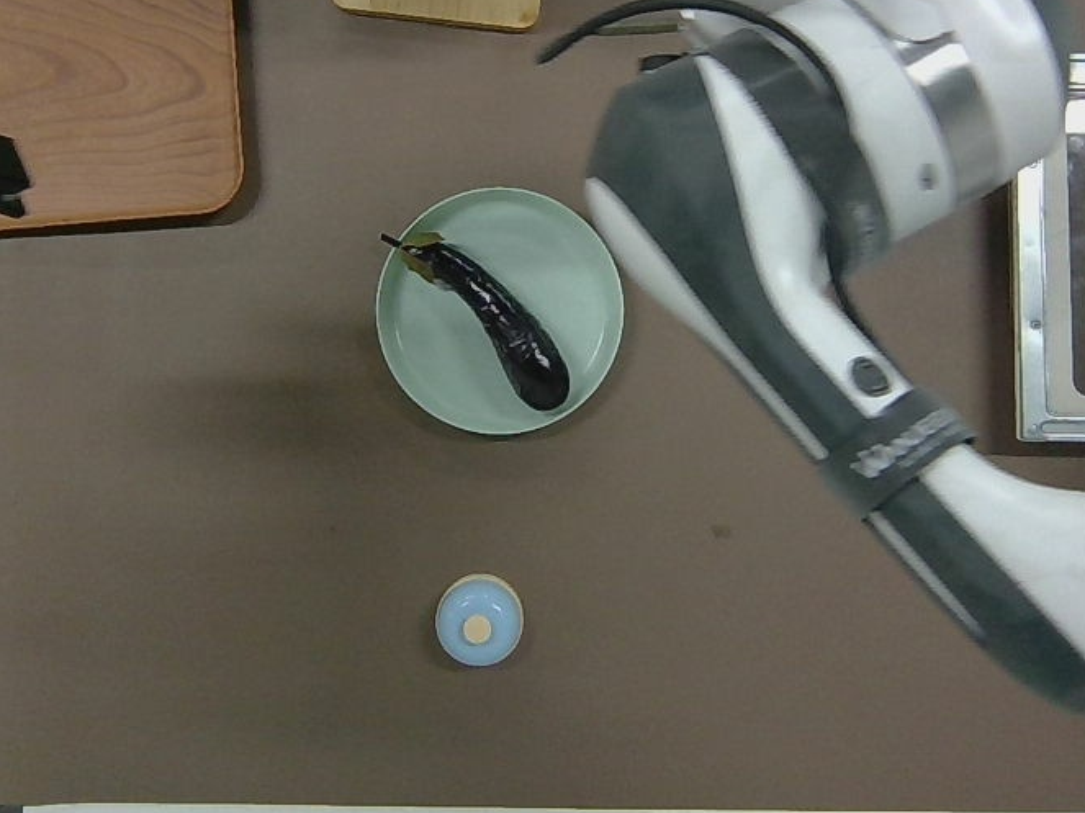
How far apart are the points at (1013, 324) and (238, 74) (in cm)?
61.0
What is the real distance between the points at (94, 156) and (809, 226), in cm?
63.3
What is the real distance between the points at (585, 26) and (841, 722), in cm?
55.6
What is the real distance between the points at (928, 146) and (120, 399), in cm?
65.1
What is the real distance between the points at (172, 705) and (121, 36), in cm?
50.3
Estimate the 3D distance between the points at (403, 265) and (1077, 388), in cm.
50.4
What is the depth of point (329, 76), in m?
0.873
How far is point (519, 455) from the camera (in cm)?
84.3
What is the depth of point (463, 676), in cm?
82.6
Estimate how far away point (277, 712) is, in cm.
82.2
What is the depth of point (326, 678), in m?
0.822
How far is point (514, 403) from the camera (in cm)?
84.0
